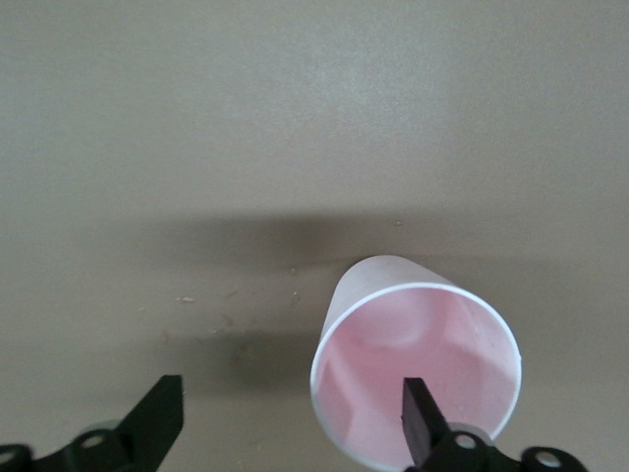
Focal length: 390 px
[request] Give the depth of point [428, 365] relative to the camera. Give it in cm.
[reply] Close to 19.5 cm.
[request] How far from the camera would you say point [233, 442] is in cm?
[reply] Approximately 23.7 cm.
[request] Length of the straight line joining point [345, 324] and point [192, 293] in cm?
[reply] About 8.7 cm, straight-line.
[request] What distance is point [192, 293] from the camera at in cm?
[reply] Looks like 21.4 cm.
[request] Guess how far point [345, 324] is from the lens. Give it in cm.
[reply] It's about 21.7 cm away.
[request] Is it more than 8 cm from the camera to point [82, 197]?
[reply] yes
